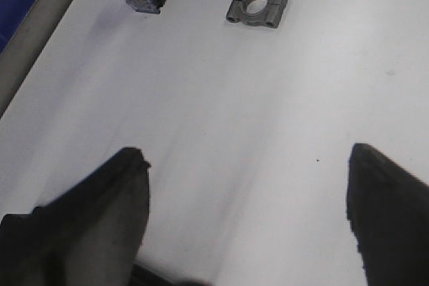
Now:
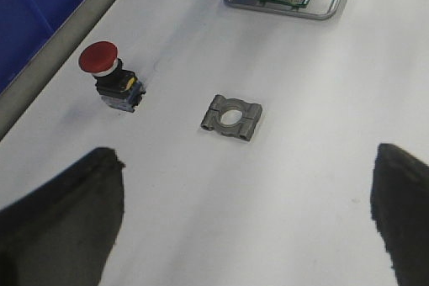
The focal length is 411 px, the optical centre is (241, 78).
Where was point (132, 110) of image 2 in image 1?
[158, 12]
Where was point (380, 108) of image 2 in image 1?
out of view
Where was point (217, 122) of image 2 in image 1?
[242, 12]
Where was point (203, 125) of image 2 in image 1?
[228, 17]
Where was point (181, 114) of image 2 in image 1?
[206, 10]
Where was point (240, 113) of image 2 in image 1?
[265, 0]
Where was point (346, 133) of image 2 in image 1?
[380, 7]
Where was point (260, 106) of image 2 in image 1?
out of view
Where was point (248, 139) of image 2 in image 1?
[275, 25]
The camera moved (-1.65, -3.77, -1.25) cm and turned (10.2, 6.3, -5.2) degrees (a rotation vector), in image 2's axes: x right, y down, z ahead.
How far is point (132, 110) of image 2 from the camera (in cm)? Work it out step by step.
In image 1: (158, 12)
Lens distortion: small
Corrected for the turn = (158, 12) rotated by (-10.2, -6.3, 5.2) degrees = (114, 75)
Parallax in y = 75 - 110 = -35 px
Pixels from centre = 75 - 78 = -3 px
Depth = (focal length * move down - pixels from centre * move ahead) / parallax = (411 * (-3.77) - (-3) * (-1.25)) / (-35) = (-1549.47 - 3.75) / (-35) = -1553.22 / (-35) = 44.4 cm
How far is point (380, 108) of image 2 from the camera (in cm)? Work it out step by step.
In image 1: out of view, so can't triangulate
Depth by eye ~ 39.1 cm
